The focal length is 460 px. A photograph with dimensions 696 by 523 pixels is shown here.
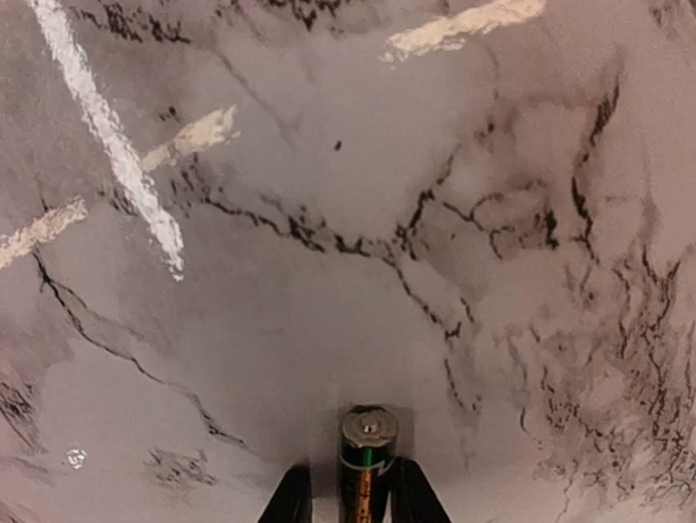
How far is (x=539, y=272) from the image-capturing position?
0.239ft

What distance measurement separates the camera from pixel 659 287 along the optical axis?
0.08 metres

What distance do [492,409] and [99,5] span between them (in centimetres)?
9.9

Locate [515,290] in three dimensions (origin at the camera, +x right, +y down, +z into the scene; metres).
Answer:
(0.029, 0.005, 0.074)

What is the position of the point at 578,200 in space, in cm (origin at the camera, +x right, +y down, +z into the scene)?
(3.8, -1.0, 6.8)

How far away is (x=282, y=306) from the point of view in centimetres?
7.2

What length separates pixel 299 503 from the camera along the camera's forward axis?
0.08 m

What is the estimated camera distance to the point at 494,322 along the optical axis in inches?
3.02

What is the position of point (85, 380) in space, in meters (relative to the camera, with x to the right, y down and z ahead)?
(-0.051, 0.024, 0.077)

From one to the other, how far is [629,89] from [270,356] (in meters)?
0.07

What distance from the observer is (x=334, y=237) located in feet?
0.22

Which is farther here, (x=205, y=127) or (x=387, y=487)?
(x=387, y=487)

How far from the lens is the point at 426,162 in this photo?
6.4 centimetres

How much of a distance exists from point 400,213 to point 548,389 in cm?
5.1

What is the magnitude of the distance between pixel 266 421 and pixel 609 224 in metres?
0.07

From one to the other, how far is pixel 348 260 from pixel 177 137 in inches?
1.23

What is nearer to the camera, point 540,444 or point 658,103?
point 658,103

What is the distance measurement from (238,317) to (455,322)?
0.04 meters

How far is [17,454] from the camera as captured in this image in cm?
8.8

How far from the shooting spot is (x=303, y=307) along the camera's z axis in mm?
73

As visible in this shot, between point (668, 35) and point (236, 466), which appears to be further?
point (236, 466)
